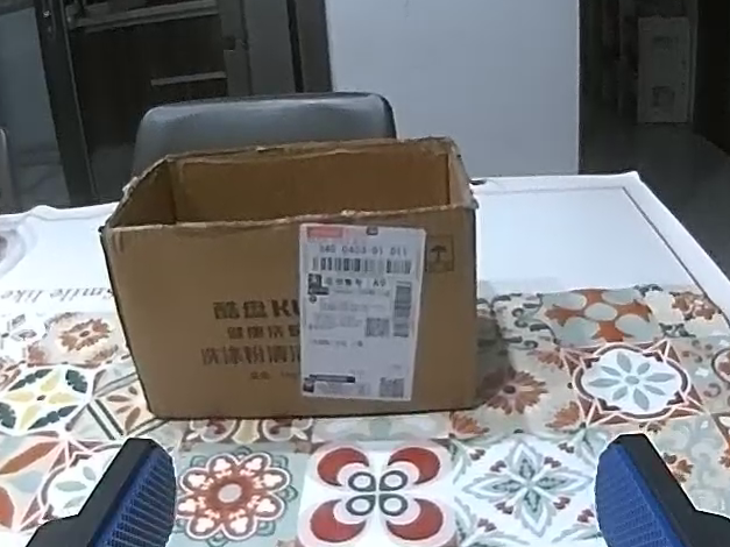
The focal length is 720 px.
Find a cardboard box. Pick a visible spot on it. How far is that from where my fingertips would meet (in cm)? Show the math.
Where the fingertips would meet: at (389, 451), depth ≈ 12.9 cm
Cardboard box: at (240, 305), depth ≈ 43.9 cm
Forward = object depth − fingertip depth = 43.9 − 12.9 = 31.0 cm
Right of the fingertips ≈ -9.0 cm
Down from the fingertips ≈ -0.5 cm
Straight-line distance = √(forward² + right² + down²) = √(31.0² + (-9.0)² + (-0.5)²) = 32.3 cm
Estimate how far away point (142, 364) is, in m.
0.46
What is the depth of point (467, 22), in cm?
156.9
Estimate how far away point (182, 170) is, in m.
0.55
